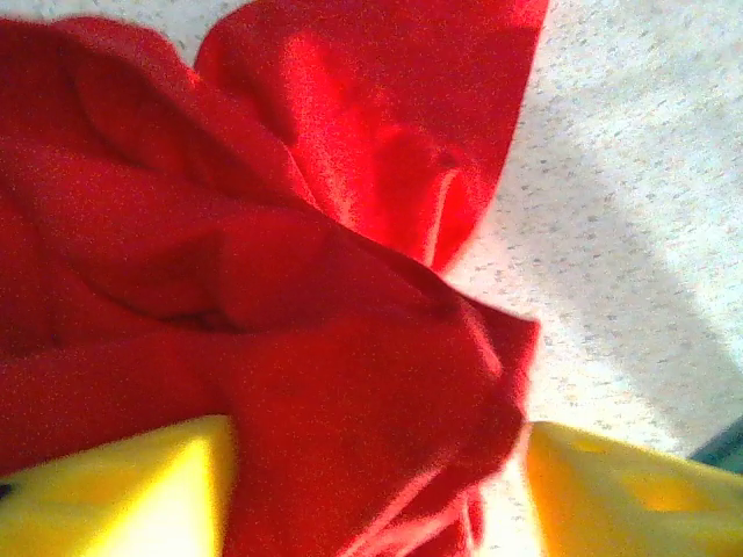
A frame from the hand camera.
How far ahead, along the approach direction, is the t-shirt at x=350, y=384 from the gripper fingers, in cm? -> 0.9 centimeters
